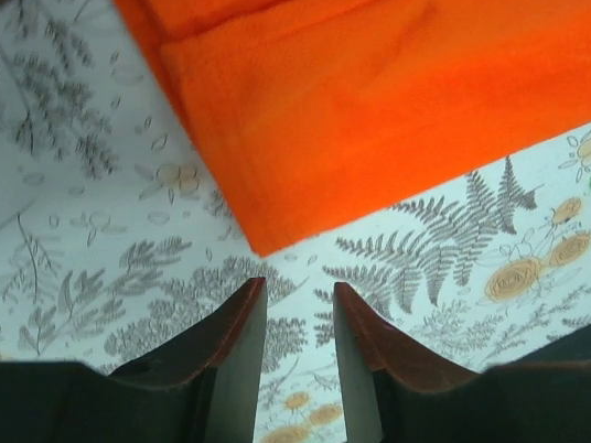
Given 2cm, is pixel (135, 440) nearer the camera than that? no
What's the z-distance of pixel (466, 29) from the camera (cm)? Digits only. 16.1
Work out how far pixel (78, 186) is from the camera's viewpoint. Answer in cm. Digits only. 17.4
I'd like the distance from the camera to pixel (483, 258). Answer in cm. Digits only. 26.2
